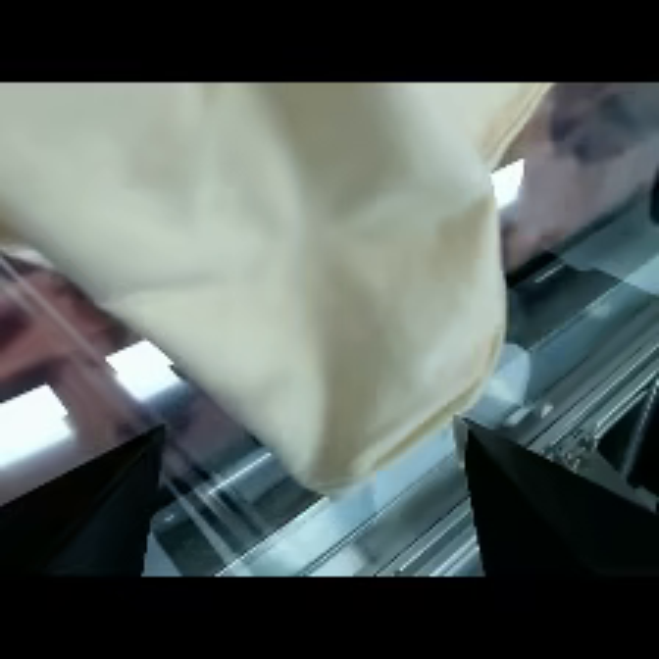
Q: Is the separation between the spot at (545, 228) and the camera under 900 mm?
A: Yes.
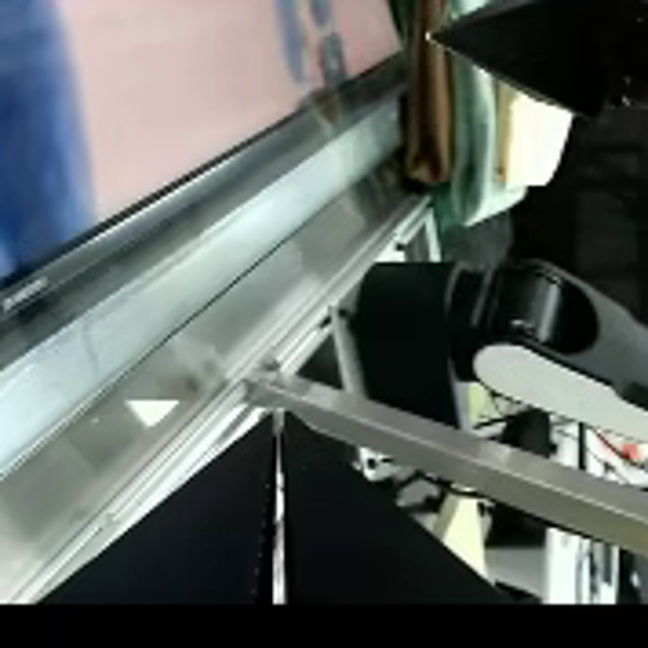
Q: Is the separation between the spot at (609, 569) and the camera under 2700 mm?
A: Yes.
